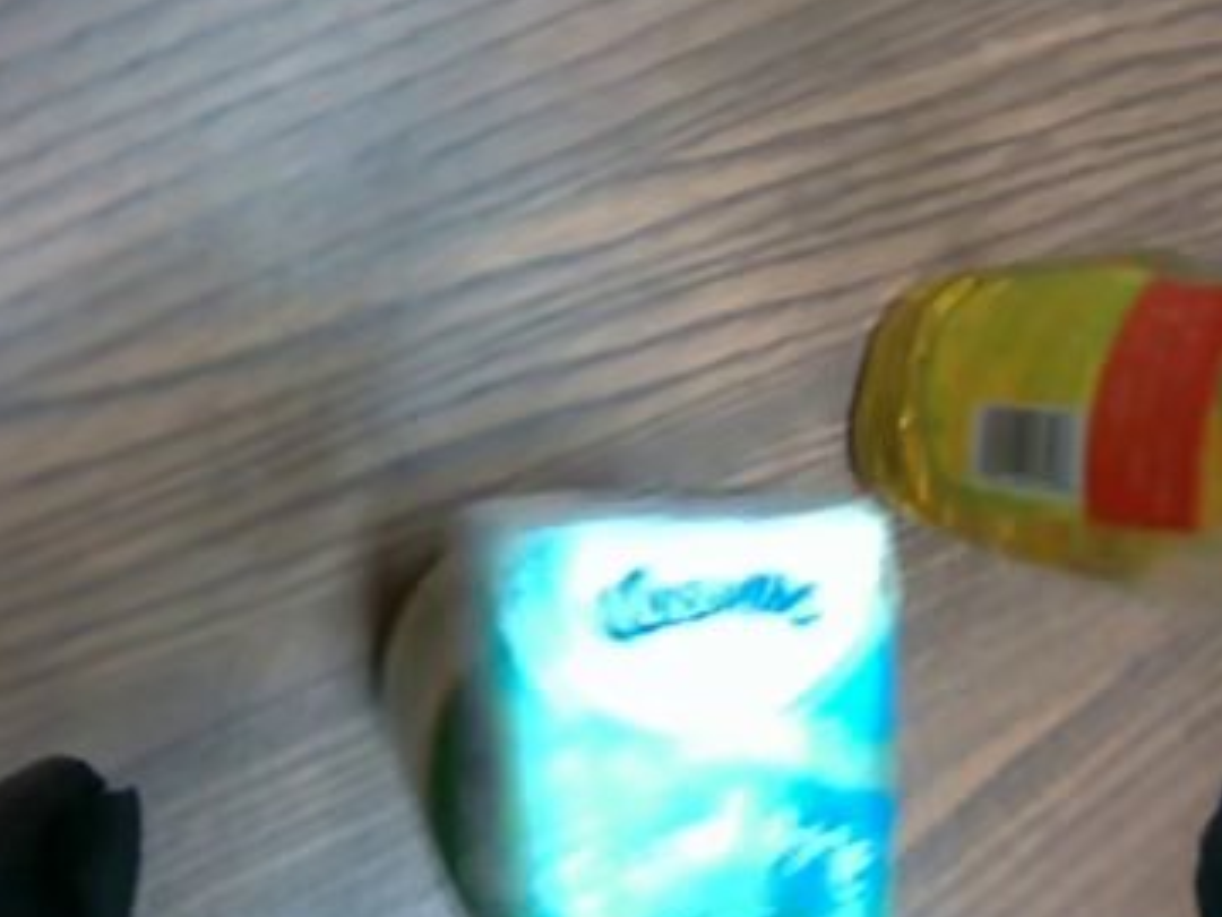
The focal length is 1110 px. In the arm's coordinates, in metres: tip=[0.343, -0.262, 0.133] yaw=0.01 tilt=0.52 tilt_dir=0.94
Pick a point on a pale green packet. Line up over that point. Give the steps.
Pale green packet: pixel (639, 667)
Going straight down, the gripper lands at: (544, 724)
Offset right in the picture ≈ 0.010 m
Offset up in the picture ≈ 0.006 m
Picture right, in the arm's axes = (cos(yaw), sin(yaw)) = (cos(0.01), sin(0.01)) = (1.000, 0.010)
Picture up, in the arm's axes = (-sin(yaw), cos(yaw)) = (-0.010, 1.000)
Move = offset right × picture right + offset up × picture up = 0.010 × (1.000, 0.010) + 0.006 × (-0.010, 1.000) = (0.010, 0.006) m
New position = tip + move = (0.343, -0.262) + (0.010, 0.006) = (0.353, -0.256) m
Length of the move = √(0.010² + 0.006²) = 0.012 m
Lined up before moving (within 0.02 m)? 0.012 < 0.02, so yes
